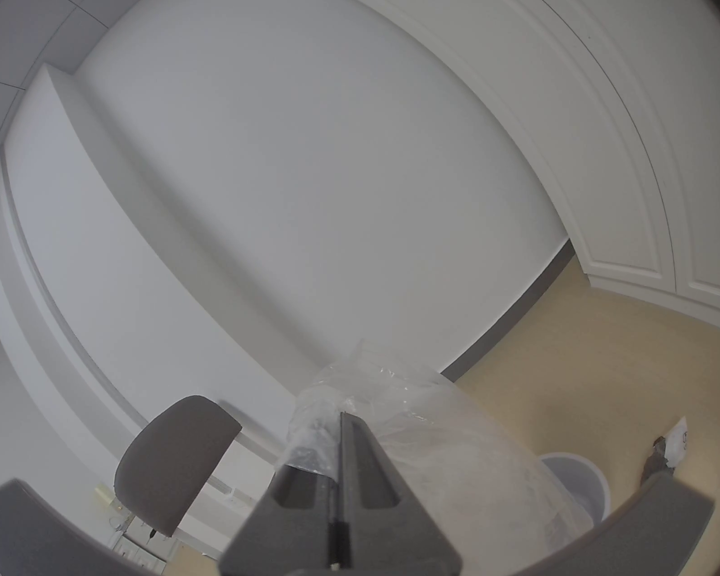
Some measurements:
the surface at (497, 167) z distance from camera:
33 inches
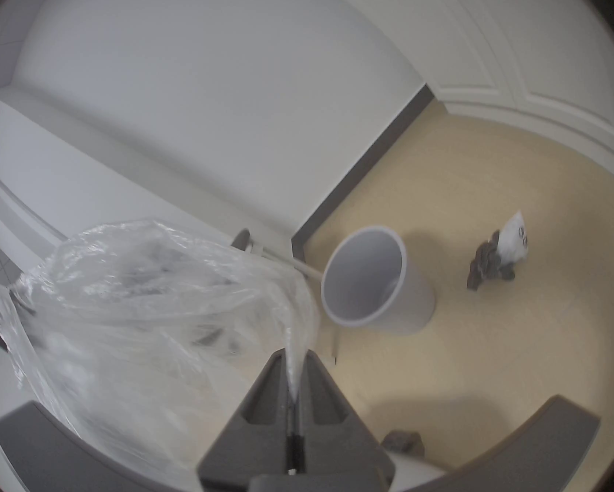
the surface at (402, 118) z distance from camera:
33 inches
